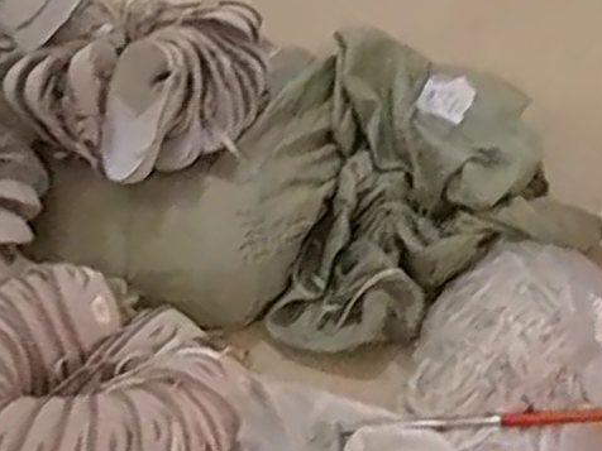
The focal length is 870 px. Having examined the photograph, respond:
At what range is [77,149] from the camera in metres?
1.243

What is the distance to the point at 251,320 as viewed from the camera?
127.5 centimetres

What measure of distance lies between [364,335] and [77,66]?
0.524 meters

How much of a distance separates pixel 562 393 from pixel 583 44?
130.4 centimetres

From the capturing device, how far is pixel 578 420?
102.8cm

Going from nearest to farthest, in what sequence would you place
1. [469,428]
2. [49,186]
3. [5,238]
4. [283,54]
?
[469,428] → [5,238] → [49,186] → [283,54]

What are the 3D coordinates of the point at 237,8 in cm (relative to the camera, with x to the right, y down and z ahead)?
(-10.0, -34.1, 135.7)

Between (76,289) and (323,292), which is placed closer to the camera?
(76,289)

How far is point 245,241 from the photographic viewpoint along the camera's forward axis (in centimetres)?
120.7

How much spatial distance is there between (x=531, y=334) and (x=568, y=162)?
1.912 ft

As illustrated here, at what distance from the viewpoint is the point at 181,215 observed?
1214 mm

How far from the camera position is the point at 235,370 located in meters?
1.044

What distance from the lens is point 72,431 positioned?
910 mm

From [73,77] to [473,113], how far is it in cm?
66.7

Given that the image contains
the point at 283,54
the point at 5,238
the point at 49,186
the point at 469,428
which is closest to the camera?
the point at 469,428

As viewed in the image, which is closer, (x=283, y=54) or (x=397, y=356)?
(x=397, y=356)

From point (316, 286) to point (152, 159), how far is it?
303 mm

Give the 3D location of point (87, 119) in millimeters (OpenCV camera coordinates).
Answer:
(-292, -146, 1199)

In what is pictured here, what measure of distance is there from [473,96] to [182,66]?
50.3 cm

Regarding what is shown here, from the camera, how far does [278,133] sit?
1.335m

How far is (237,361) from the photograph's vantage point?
1050 mm

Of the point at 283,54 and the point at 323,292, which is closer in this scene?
the point at 323,292

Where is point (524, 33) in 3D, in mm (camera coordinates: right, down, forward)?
(577, -497, 2203)
